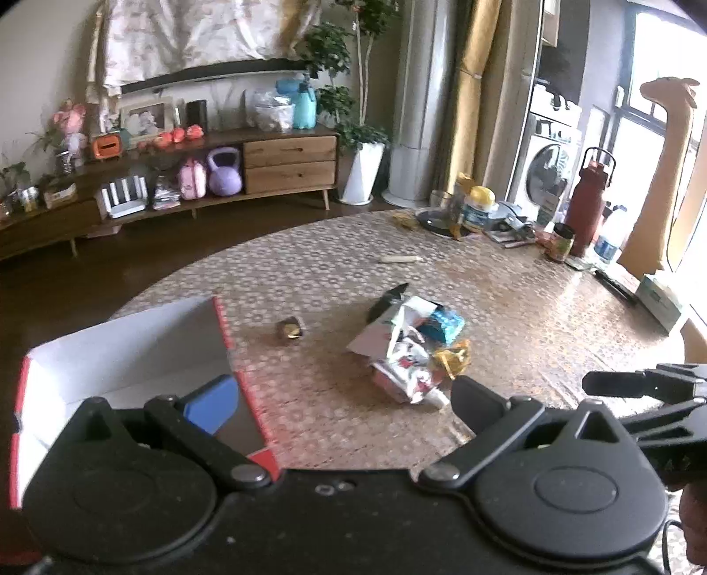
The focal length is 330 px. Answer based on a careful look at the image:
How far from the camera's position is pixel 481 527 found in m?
0.045

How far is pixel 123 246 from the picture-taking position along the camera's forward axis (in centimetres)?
153.6

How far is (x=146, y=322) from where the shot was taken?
0.343 metres

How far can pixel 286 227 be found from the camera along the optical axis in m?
1.741

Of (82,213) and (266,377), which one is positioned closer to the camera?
(266,377)

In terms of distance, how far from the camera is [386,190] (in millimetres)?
2114

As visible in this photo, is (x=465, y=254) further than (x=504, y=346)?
Yes

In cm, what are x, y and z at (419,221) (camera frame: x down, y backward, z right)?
(-20.0, -79.3, 18.0)

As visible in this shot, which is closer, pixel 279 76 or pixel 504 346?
pixel 504 346

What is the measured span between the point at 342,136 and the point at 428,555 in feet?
6.134

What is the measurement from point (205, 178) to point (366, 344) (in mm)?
1551

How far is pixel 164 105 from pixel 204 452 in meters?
2.058

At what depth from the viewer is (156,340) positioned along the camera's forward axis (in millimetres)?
362

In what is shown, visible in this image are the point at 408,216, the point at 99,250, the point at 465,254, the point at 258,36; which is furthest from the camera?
the point at 99,250

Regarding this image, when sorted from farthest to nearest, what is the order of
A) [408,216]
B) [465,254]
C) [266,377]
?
1. [408,216]
2. [465,254]
3. [266,377]

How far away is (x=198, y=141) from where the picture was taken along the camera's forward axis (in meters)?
1.474

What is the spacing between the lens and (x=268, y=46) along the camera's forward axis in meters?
1.352

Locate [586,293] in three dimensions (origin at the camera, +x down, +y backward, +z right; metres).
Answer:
(-0.020, -0.619, 0.558)

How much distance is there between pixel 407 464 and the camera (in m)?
0.335

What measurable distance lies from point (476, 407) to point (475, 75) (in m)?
1.967

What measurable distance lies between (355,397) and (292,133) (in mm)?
1582

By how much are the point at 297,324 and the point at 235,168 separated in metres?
1.446

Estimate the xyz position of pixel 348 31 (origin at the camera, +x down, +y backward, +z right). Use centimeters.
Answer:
(-148.6, -136.4, 1.2)
